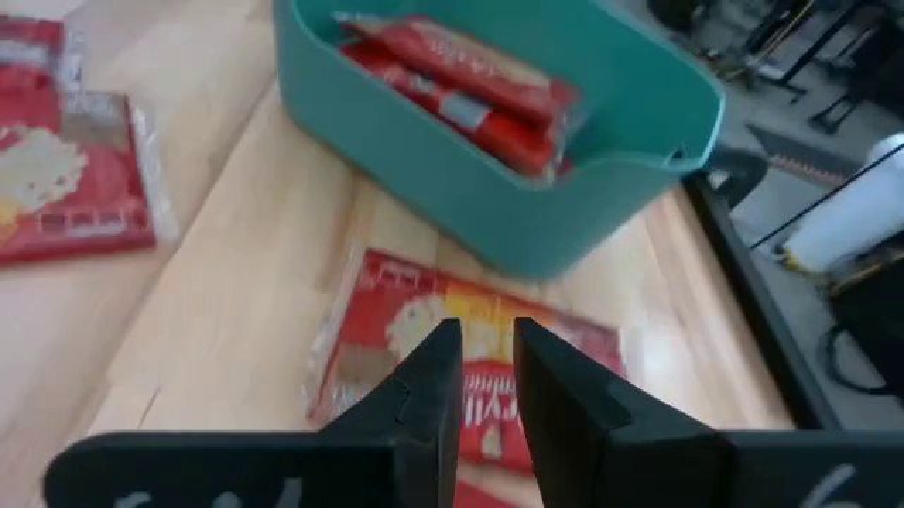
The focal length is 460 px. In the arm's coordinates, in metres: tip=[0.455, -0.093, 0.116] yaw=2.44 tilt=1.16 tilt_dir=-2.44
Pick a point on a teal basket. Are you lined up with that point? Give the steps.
Teal basket: at (528, 225)
Where the gripper would land, going straight down: (374, 487)
Offset right in the image ≈ 0.058 m
Offset up in the image ≈ 0.124 m
Image right, in the arm's axes = (cos(yaw), sin(yaw)) = (cos(2.44), sin(2.44)) = (-0.764, 0.645)
Image up, in the arm's axes = (-sin(yaw), cos(yaw)) = (-0.645, -0.764)
Move = offset right × image right + offset up × image up = 0.058 × (-0.764, 0.645) + 0.124 × (-0.645, -0.764) = (-0.124, -0.057) m
Goal = tip + move = (0.455, -0.093) + (-0.124, -0.057) = (0.331, -0.150) m
Length of the move = √((-0.124)² + (-0.057)²) = 0.136 m
Lined up (within 0.02 m)? 0.136 ≥ 0.02, so no
